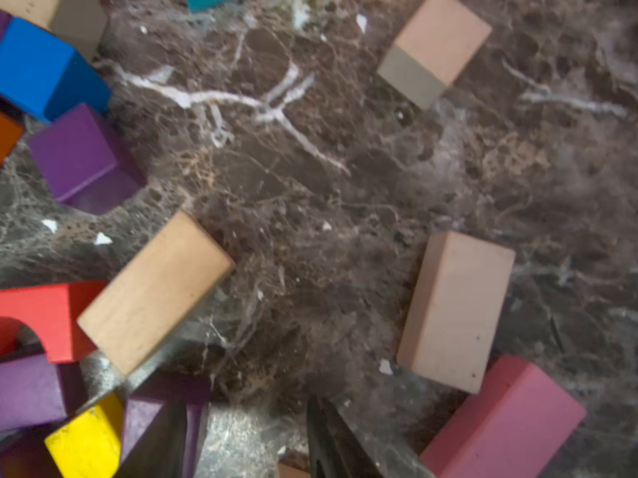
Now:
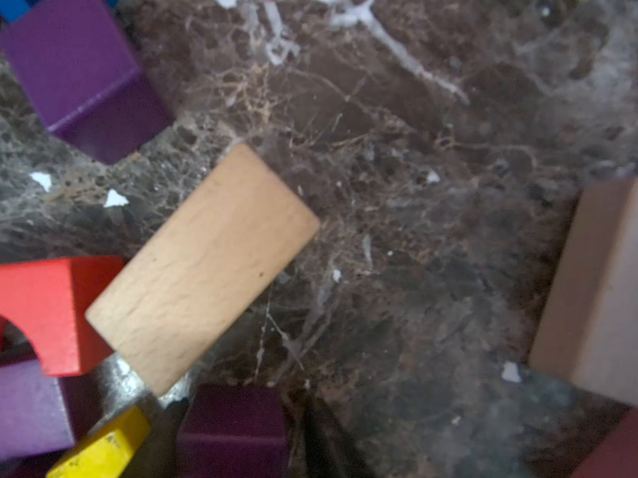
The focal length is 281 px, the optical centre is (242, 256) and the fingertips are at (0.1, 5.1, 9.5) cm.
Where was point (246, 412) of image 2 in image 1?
[187, 391]
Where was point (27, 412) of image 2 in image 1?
[33, 393]
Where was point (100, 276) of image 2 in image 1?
[88, 294]
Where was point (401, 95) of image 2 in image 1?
[304, 169]
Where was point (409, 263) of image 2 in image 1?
[311, 287]
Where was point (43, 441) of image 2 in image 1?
[43, 414]
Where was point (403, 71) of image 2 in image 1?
[305, 153]
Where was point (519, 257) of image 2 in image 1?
[388, 283]
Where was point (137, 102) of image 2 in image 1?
[117, 180]
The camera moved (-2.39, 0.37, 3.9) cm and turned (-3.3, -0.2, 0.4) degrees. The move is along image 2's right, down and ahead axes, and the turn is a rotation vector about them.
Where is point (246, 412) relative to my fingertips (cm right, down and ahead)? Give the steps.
Match in image 1: (187, 391)
Lens distortion: small
With the camera's turn undone = (187, 391) rotated by (3.3, 0.2, -0.4) degrees = (190, 372)
Parallax in x = 190 − 246 = -56 px
Pixels from centre = 190 − 242 = -52 px
Depth = (focal length × move right − pixels from centre × move ahead) ÷ parallax = (281 × (-2.39) − (-52) × 3.9) ÷ (-56) = (-671.59 − (-202.8)) ÷ (-56) = -468.79 ÷ (-56) = 8.4 cm
Right of the camera ≈ 0.1 cm
Down from the camera ≈ 4.4 cm
From the fingertips = (right, down, depth) − fingertips = (0.1, 4.4, 8.4) − (0.1, 5.1, 9.5) = (0.0, -0.7, -1.1) cm
Is that point where the fingertips would close? maybe
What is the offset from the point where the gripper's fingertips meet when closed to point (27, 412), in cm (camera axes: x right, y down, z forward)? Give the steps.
Match in image 1: (33, 393)
Lens distortion: small
With the camera's turn undone = (33, 393) rotated by (3.3, 0.2, -0.4) degrees = (41, 375)
Parallax in y = 375 − 412 = -37 px
Pixels from centre = 375 − 256 = 119 px
Depth = (focal length × move down − pixels from centre × move ahead) ÷ parallax = (281 × 0.37 − 119 × 3.9) ÷ (-37) = (103.97 − 464.1) ÷ (-37) = -360.13 ÷ (-37) = 9.7 cm
Right of the camera ≈ -7.5 cm
Down from the camera ≈ 5.1 cm
From the fingertips = (right, down, depth) − fingertips = (-7.5, 5.1, 9.7) − (0.1, 5.1, 9.5) = (-7.6, 0.0, 0.2) cm
Is that point where the fingertips would close? no
